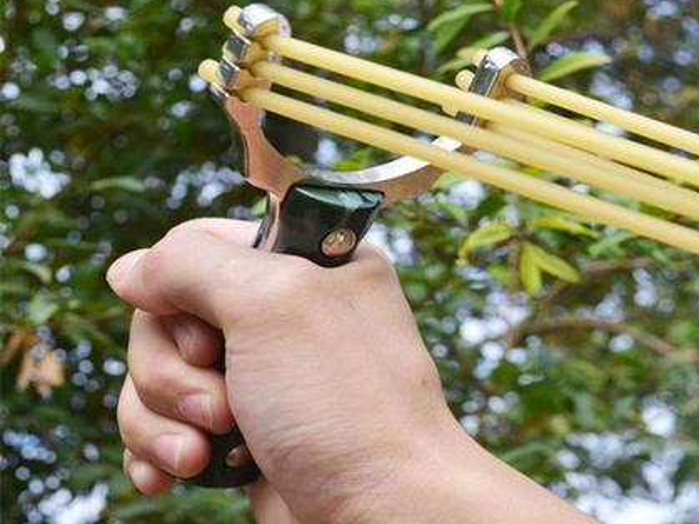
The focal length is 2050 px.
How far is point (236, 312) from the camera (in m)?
0.68
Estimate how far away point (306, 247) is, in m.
0.69
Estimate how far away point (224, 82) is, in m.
0.64
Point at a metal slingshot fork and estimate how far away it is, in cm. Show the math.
Location: (314, 191)
Edges: (221, 484), (287, 20)
Size in pixels = √((287 - 221)² + (484 - 20)²) = 469 px
True size ≈ 15.8 cm
Depth = focal length × true size / size in pixels = 2050 × 15.8 / 469 = 69.1 cm
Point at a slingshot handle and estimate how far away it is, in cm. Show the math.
Location: (319, 244)
Edges: (216, 484), (336, 187)
Size in pixels = √((336 - 216)² + (484 - 187)²) = 320 px
True size ≈ 10.8 cm
Depth = focal length × true size / size in pixels = 2050 × 10.8 / 320 = 69.2 cm
